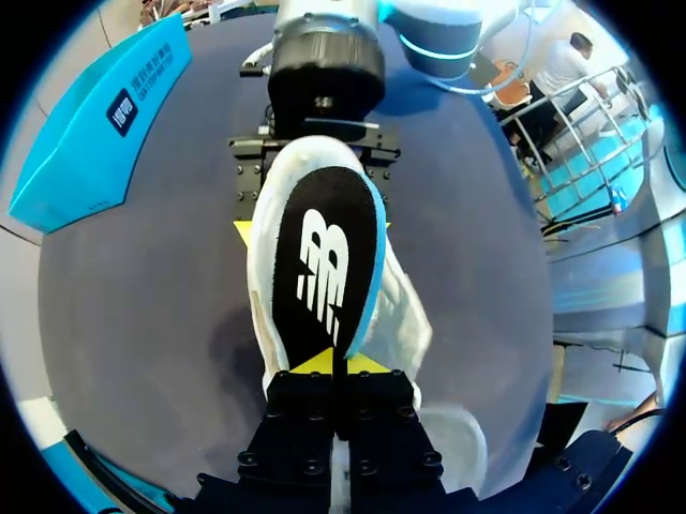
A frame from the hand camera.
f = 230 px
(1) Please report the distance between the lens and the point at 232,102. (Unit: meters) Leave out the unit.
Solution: 0.231
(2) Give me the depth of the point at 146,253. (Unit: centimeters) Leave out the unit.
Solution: 18.0
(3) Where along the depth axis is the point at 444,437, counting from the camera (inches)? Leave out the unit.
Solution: 7.1
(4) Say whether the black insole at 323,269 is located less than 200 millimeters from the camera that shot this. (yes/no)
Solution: yes
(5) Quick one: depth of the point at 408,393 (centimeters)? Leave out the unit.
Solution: 7.3
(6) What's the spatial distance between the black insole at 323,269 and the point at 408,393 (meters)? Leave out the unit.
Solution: 0.064
